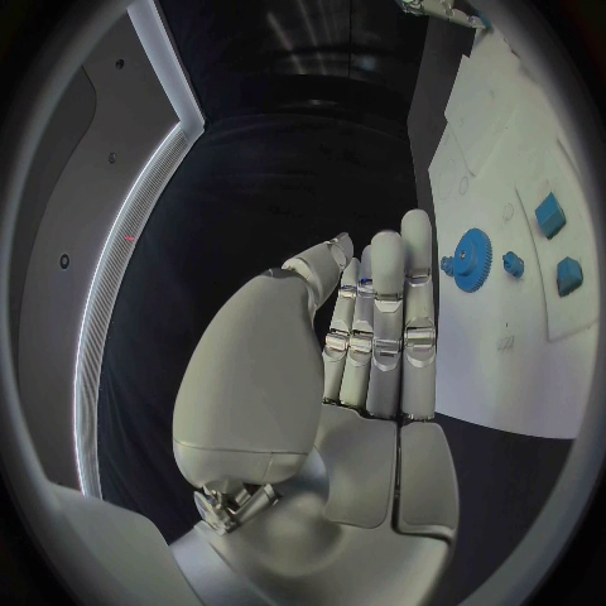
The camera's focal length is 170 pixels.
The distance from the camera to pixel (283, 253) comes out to 0.638 meters.
